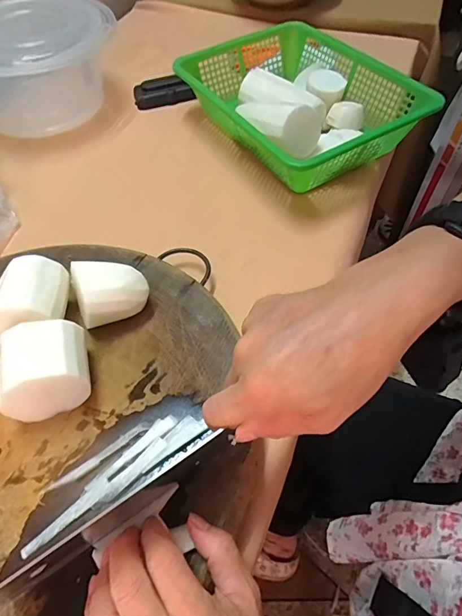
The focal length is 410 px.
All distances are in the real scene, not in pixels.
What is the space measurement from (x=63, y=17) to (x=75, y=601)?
2.271 feet

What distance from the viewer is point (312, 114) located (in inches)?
18.70

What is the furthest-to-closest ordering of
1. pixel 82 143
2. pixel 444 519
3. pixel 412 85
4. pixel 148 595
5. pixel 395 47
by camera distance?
pixel 395 47, pixel 82 143, pixel 412 85, pixel 444 519, pixel 148 595

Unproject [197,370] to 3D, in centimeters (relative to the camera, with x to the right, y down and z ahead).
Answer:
(-2.7, 5.1, 33.4)

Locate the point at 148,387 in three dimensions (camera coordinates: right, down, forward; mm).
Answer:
(-65, 63, 328)

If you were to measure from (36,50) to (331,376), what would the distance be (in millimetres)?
610

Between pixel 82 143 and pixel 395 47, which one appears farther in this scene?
pixel 395 47

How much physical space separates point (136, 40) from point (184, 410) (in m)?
0.767

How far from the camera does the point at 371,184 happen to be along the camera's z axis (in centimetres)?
54.2

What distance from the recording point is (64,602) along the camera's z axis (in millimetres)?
247

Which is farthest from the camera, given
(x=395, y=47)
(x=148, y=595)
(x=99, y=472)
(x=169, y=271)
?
(x=395, y=47)

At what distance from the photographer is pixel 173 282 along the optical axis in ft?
1.280

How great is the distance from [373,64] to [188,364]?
18.77 inches

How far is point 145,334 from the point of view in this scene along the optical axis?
0.356 metres

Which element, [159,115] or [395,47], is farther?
[395,47]

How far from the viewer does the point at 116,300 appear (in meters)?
0.340

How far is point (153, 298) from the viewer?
37.9 centimetres

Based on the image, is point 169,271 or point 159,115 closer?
point 169,271

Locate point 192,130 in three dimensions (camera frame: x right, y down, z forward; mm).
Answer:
(-57, -262, 608)

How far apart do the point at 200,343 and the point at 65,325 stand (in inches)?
4.23

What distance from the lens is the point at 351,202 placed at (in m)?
0.506

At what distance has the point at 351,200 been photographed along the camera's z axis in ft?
1.669

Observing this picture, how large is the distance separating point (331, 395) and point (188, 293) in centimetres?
20.8
